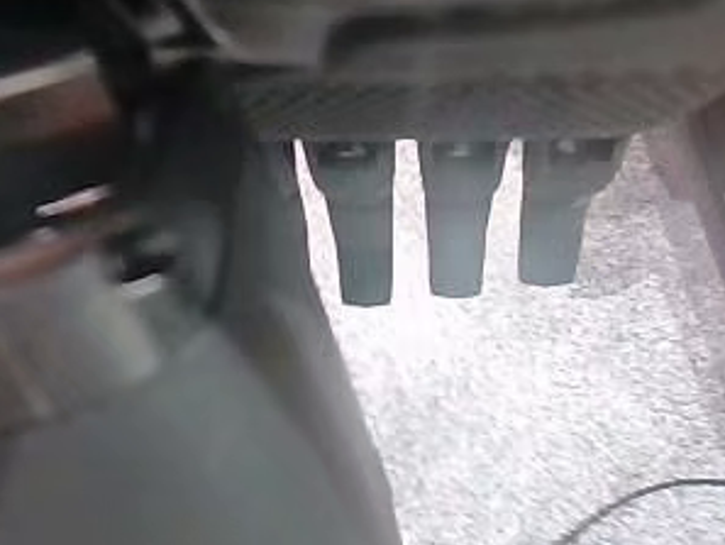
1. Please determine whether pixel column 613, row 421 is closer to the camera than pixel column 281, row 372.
no
